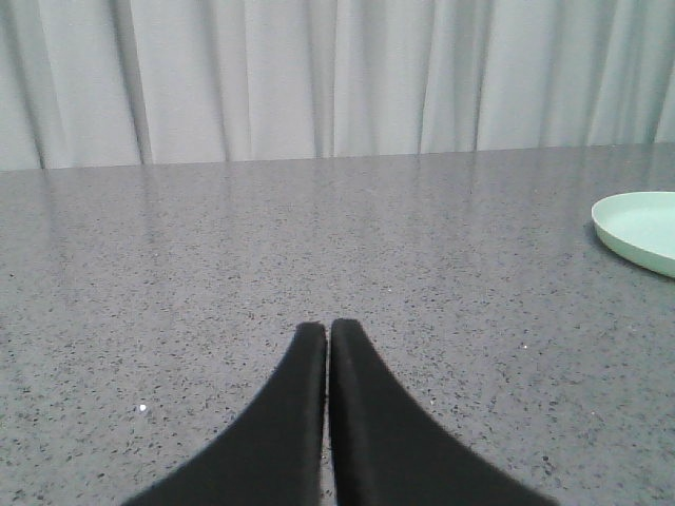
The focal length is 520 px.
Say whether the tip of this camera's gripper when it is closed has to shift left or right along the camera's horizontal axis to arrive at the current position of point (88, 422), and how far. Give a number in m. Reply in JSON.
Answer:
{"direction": "left", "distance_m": 0.119}

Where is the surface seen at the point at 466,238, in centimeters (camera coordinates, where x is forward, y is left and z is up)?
(47.4, -12.9, -0.8)

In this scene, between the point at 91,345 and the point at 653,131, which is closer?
the point at 91,345

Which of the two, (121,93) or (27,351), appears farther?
(121,93)

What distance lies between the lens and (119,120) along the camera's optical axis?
2.309 feet

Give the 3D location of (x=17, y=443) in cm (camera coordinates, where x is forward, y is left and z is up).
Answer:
(25.2, 14.7, -10.3)

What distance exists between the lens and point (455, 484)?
0.061m

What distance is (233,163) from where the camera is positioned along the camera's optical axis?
731mm

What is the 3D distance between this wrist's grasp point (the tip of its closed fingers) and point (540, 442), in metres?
0.178

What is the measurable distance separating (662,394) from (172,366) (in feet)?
0.883

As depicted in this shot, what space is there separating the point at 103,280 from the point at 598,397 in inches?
13.56

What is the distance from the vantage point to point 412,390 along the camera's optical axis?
11.15 inches

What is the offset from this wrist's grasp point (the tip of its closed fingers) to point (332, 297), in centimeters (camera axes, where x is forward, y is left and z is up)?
(25.6, -0.5, -1.9)

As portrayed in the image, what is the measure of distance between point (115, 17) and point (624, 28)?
2.271 ft

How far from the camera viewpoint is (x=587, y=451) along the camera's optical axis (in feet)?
0.797

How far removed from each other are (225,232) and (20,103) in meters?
0.393

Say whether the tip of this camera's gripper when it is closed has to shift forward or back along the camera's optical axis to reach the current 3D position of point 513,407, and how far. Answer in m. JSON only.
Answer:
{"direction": "forward", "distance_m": 0.150}

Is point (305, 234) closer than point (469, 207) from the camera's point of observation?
Yes

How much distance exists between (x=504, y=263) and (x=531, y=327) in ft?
0.318

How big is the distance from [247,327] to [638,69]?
73.6 cm

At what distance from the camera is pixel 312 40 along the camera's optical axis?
2.333 ft

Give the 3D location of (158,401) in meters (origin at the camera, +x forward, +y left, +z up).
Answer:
(0.278, 0.088, -0.091)

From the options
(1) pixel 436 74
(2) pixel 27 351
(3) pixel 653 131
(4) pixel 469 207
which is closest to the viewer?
(2) pixel 27 351

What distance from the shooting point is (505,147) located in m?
0.783

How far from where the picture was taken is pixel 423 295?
378 millimetres

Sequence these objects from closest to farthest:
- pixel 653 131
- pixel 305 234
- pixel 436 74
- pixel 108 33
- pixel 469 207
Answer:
pixel 305 234, pixel 469 207, pixel 108 33, pixel 436 74, pixel 653 131

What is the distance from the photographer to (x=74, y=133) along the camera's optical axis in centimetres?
70.0
